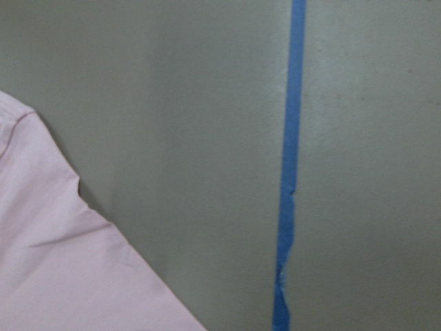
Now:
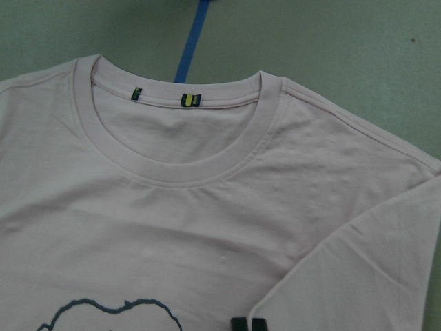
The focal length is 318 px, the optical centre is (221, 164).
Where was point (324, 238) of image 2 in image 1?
out of view
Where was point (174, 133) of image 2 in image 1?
out of view
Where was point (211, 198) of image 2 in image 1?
out of view
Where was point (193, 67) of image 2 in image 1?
out of view
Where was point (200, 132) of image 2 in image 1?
out of view
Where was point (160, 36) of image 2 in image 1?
out of view
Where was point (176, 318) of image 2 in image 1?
out of view
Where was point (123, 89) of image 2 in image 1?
out of view
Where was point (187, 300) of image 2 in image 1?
out of view
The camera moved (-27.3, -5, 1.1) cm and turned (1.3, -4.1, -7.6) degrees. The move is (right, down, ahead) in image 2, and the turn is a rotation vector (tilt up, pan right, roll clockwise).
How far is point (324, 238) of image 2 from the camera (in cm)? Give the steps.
Match in image 1: out of view, so can't triangulate
Depth: about 23.1 cm
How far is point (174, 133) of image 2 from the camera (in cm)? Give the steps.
Match in image 1: out of view, so can't triangulate
Depth: about 26.9 cm
